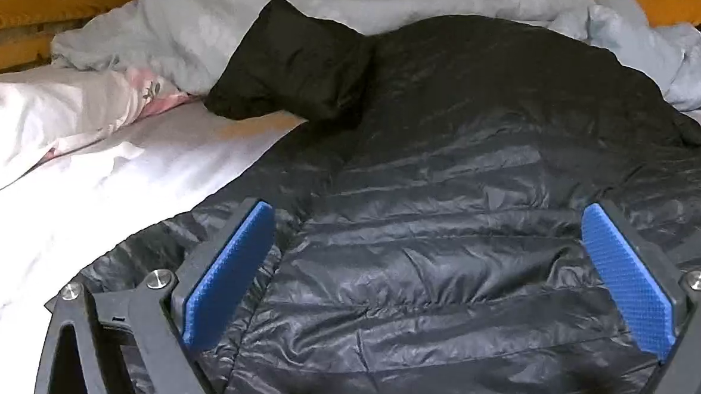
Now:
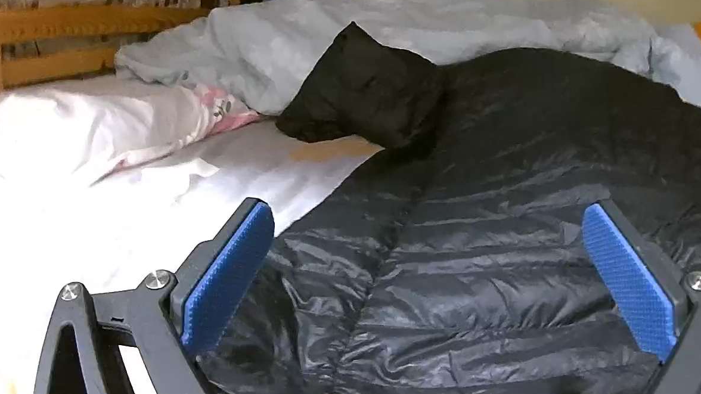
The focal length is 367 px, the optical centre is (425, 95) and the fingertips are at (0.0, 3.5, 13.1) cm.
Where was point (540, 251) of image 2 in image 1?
[460, 218]
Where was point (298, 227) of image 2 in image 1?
[210, 202]
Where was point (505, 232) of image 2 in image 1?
[423, 199]
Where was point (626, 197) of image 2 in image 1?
[559, 159]
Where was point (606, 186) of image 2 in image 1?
[535, 148]
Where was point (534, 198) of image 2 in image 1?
[457, 163]
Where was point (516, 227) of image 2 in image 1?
[436, 193]
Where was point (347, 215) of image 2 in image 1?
[261, 188]
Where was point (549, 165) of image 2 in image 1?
[474, 128]
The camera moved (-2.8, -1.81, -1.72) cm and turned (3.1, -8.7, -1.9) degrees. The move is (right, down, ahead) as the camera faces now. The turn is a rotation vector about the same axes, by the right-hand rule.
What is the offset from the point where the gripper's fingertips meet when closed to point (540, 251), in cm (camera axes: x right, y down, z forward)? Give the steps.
In image 1: (460, 218)
Lens distortion: too large to triangulate
Depth ≈ 23.7 cm
Right of the camera ≈ 8.2 cm
Down from the camera ≈ 11.2 cm
From the fingertips = (right, down, depth) - fingertips = (8.2, 11.2, 23.7) - (0.0, 3.5, 13.1) = (8.2, 7.7, 10.6) cm
Between the fingers? no
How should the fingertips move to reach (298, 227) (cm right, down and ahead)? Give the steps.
In image 1: (210, 202)
Lens distortion: too large to triangulate
Depth ≈ 28.1 cm
Right of the camera ≈ -10.6 cm
Down from the camera ≈ 11.2 cm
From the fingertips = (right, down, depth) - fingertips = (-10.6, 11.2, 28.1) - (0.0, 3.5, 13.1) = (-10.6, 7.7, 15.0) cm
Between the fingers? no
